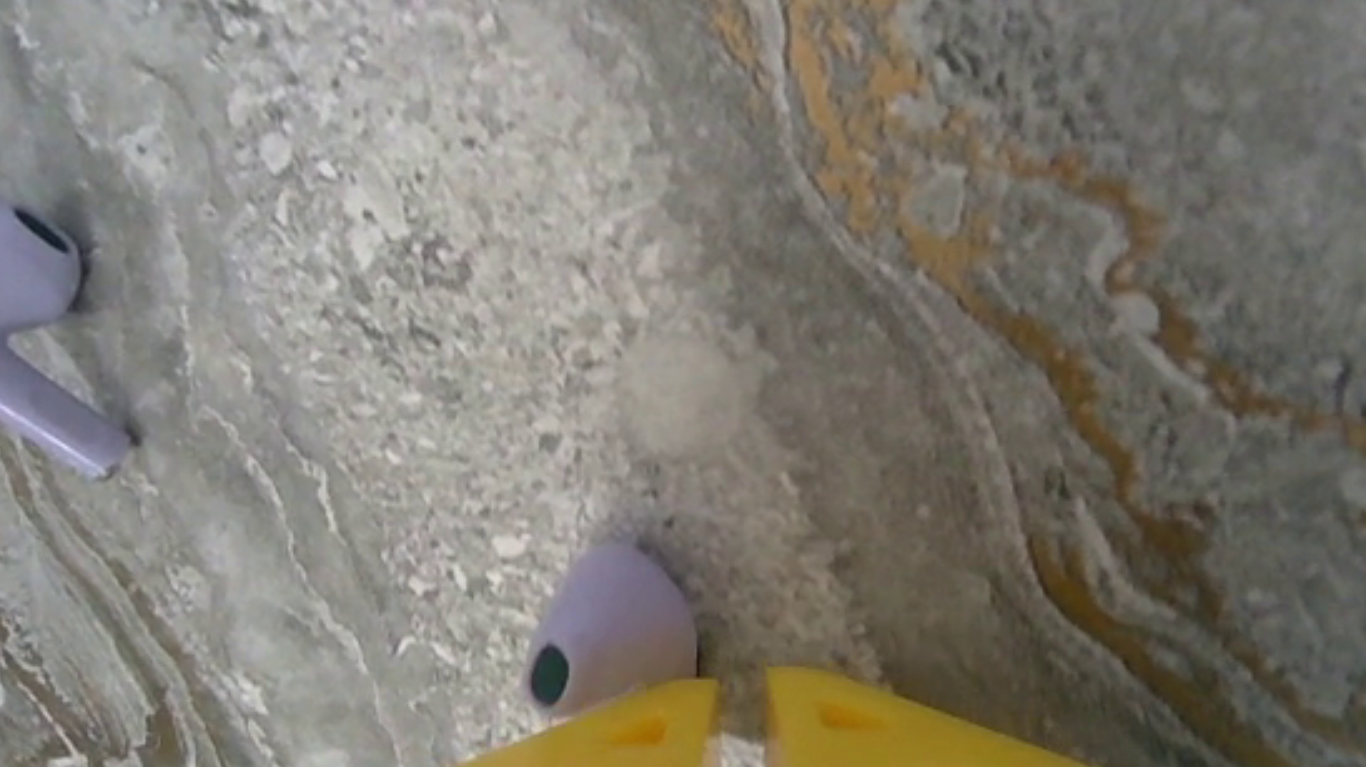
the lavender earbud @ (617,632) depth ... 0.09 m
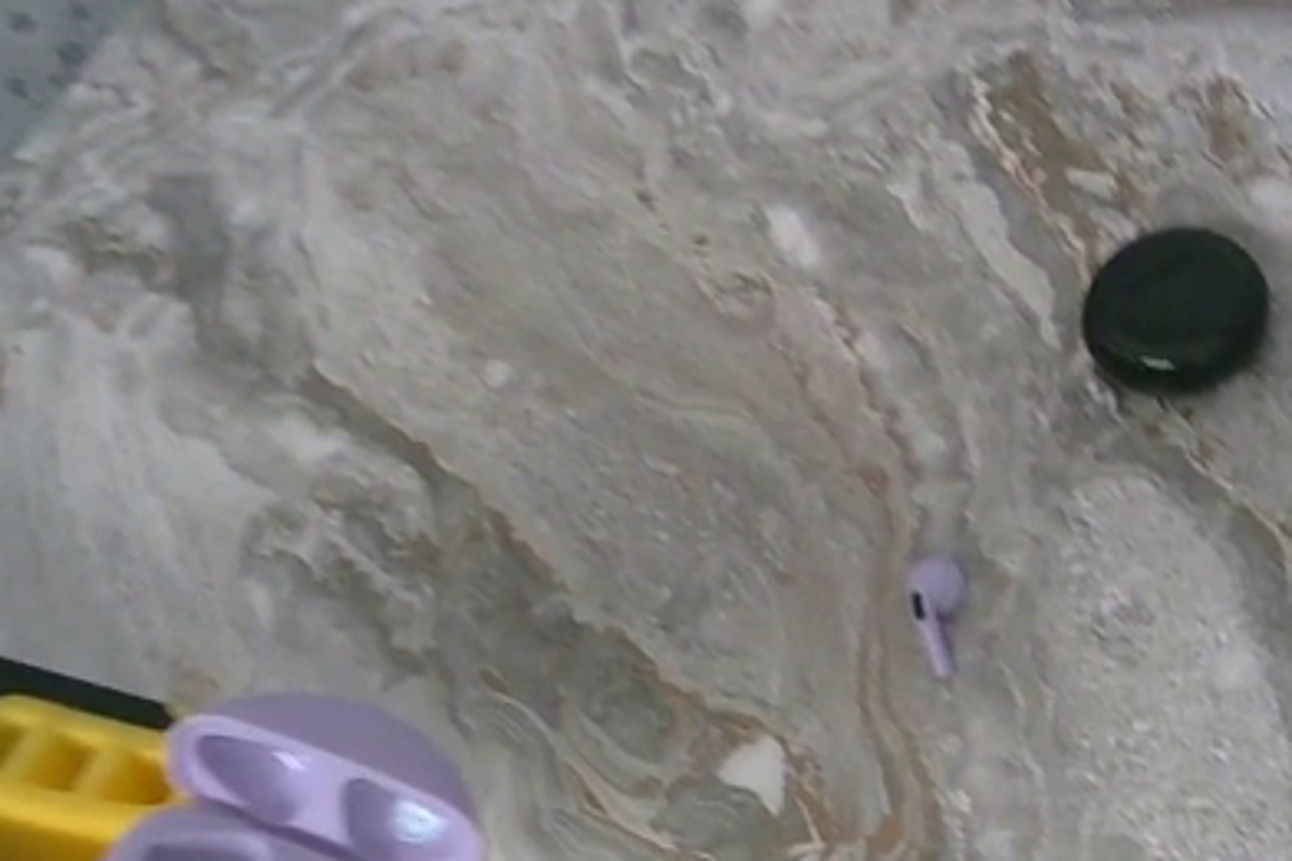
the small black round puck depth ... 0.34 m
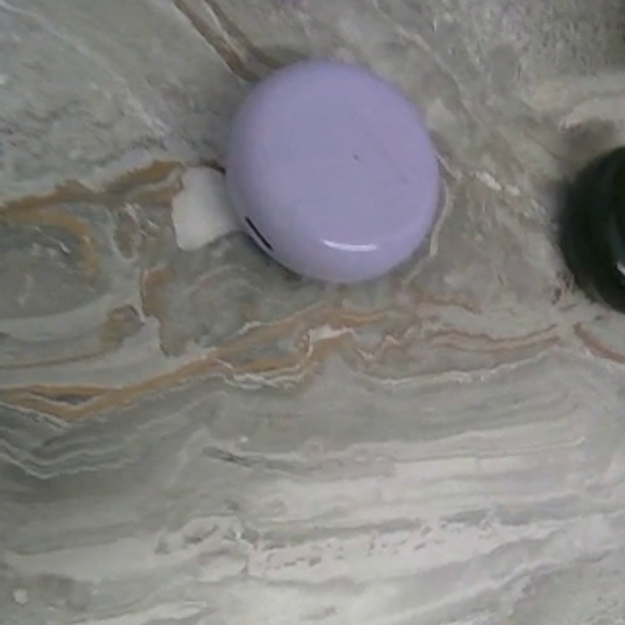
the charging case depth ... 0.17 m
